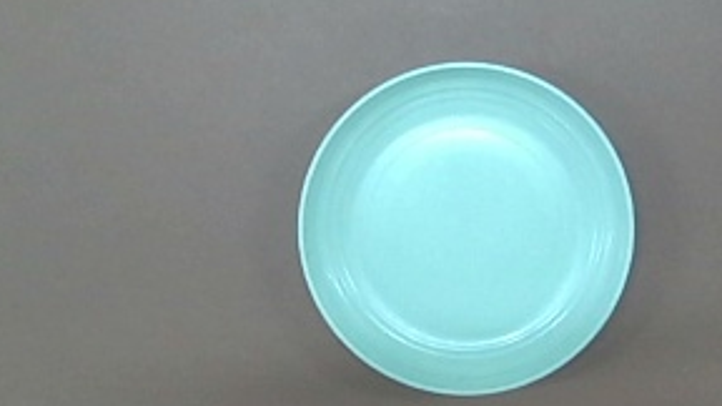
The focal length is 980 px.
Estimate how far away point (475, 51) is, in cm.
58.6
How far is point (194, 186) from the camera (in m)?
0.60
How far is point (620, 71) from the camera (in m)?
0.58
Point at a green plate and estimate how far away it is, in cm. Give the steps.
Pixel: (465, 196)
Endpoints: (299, 229), (633, 229)
Size in pixels = 633 - 299 = 334 px
True size ≈ 19.7 cm
Distance = focal length × true size / size in pixels = 980 × 19.7 / 334 = 57.8 cm
